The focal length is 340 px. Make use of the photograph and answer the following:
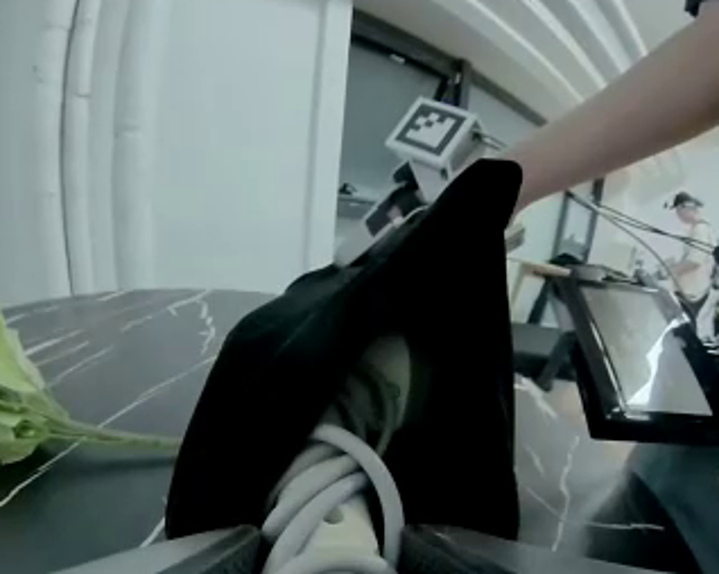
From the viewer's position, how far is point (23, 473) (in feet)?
0.391

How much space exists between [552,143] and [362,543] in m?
0.366

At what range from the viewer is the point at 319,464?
0.284 ft

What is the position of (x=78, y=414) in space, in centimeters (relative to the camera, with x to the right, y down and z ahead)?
(-19.6, 8.1, 18.0)

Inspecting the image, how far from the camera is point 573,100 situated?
2265mm

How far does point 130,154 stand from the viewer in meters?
0.622

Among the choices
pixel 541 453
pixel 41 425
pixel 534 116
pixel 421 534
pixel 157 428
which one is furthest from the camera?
pixel 534 116

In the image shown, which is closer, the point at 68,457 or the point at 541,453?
the point at 68,457

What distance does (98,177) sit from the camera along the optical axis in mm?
607

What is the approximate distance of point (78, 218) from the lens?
58.9 centimetres

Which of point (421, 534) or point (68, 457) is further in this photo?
point (68, 457)

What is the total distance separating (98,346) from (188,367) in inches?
4.67

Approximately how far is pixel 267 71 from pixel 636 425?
3.798ft

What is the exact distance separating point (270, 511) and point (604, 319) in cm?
30.6

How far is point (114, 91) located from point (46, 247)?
0.352 meters

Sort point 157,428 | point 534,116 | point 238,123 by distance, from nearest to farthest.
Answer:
point 157,428 < point 238,123 < point 534,116

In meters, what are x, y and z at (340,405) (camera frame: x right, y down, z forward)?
(-0.005, 0.033, 0.092)

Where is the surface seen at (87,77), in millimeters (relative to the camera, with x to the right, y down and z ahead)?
(-527, -456, 543)

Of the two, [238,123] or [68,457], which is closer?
[68,457]

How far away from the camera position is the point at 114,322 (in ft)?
1.183

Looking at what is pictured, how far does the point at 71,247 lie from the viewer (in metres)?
0.588

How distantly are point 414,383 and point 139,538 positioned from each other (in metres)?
0.140

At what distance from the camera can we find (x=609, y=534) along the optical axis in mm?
137
